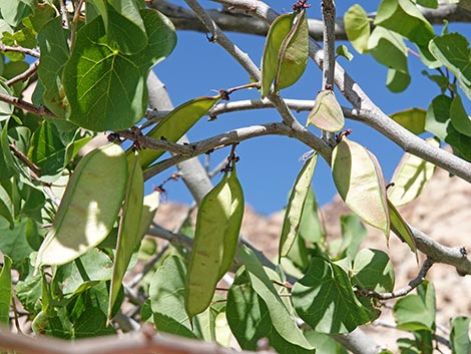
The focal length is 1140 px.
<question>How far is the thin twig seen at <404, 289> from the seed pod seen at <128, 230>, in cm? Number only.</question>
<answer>20.0</answer>
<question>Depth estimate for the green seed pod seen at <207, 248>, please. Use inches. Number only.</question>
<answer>20.5</answer>
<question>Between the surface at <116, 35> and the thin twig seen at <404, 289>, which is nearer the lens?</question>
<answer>surface at <116, 35></answer>
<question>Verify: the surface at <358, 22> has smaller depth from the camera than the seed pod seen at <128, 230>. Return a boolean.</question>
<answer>False</answer>
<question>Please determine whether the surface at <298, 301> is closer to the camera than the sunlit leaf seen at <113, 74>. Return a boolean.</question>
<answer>False</answer>
